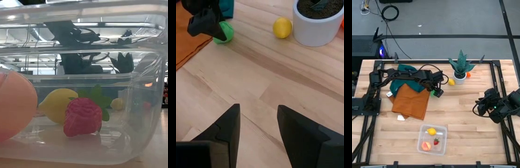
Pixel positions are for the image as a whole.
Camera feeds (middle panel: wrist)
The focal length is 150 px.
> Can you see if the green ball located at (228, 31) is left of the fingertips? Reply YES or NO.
YES
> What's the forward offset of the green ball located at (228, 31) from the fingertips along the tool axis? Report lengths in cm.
30.9 cm
